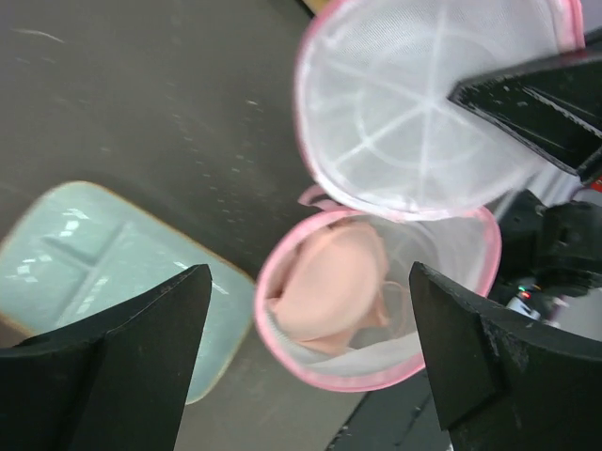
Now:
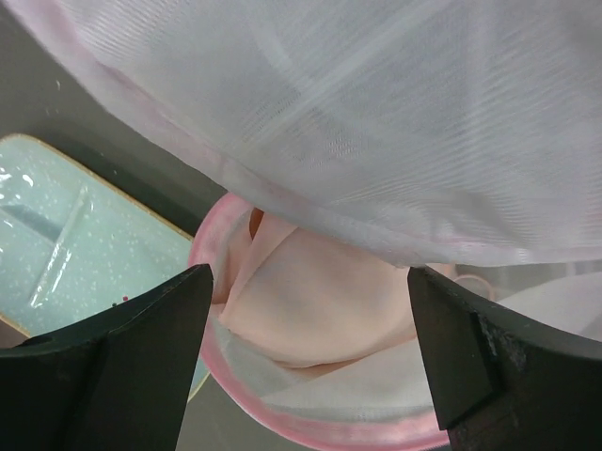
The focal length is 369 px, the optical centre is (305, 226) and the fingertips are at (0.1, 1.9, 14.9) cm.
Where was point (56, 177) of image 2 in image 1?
[105, 216]
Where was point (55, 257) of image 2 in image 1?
[87, 283]
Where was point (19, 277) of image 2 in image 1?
[48, 301]
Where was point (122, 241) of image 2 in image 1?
[155, 266]
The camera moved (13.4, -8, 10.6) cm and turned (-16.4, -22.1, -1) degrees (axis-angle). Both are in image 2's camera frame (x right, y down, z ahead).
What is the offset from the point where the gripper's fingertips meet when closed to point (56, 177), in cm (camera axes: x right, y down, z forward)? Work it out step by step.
In image 1: (105, 216)
Lens distortion: small
Corrected for the turn = (105, 216) rotated by (16.4, 22.1, 1) degrees = (261, 111)
Disparity in x = 261 - 56 = 205 px
Pixels from centre = 261 - 305 = -44 px
Depth = (focal length * move right - pixels from centre * move ahead) / disparity = (369 * 13.4 - (-44) * 10.6) / 205 = (4944.6 - (-466.4)) / 205 = 5411 / 205 = 26.4 cm
Right of the camera ~ -18.1 cm
Down from the camera ~ -3.6 cm
Offset = (right, down, depth) - fingertips = (-18.1, -3.6, 26.4) - (0.1, 1.9, 14.9) = (-18.2, -5.5, 11.5) cm
Between the fingers? no
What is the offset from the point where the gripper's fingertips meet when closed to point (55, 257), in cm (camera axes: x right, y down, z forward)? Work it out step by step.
In image 1: (87, 283)
Lens distortion: small
Corrected for the turn = (87, 283) rotated by (16.4, 22.1, 1) degrees = (251, 173)
Disparity in x = 251 - 55 = 196 px
Pixels from centre = 251 - 305 = -54 px
Depth = (focal length * move right - pixels from centre * move ahead) / disparity = (369 * 13.4 - (-54) * 10.6) / 196 = (4944.6 - (-572.4)) / 196 = 5517 / 196 = 28.1 cm
Right of the camera ~ -19.3 cm
Down from the camera ~ 2.5 cm
Offset = (right, down, depth) - fingertips = (-19.3, 2.5, 28.1) - (0.1, 1.9, 14.9) = (-19.4, 0.6, 13.2) cm
Between the fingers? no
